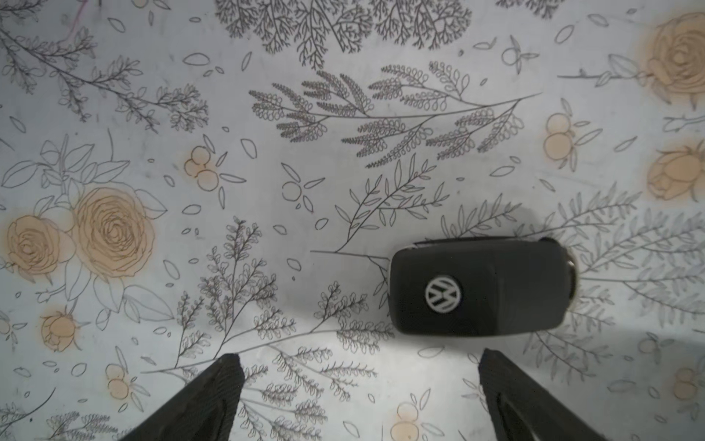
[request] What's the depth of the surface at x=585, y=228 in this frame?
[reply] The depth is 98 mm.
[request] distance from camera to the surface at x=354, y=416?
[reply] The surface at x=354, y=416 sits about 114 mm away.
[request] is the camera less than 140 mm away from the surface at x=449, y=46
Return a boolean.
[reply] True
[request] From this vantage point, how far off is the surface at x=393, y=204?
[reply] Approximately 102 mm.
[request] Checking: how far is the surface at x=271, y=240 from the surface at x=404, y=386?
[reply] Around 84 mm, point to point.
